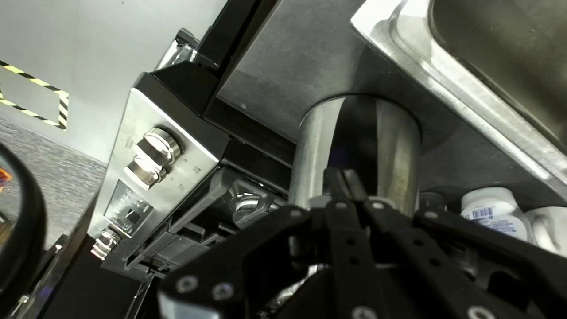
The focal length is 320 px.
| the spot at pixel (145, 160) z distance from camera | 404 mm |
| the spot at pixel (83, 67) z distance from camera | 1809 mm |
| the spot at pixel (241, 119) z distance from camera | 438 mm |
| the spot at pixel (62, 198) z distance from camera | 3451 mm |
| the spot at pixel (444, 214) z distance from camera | 120 mm |
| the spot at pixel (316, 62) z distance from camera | 354 mm |
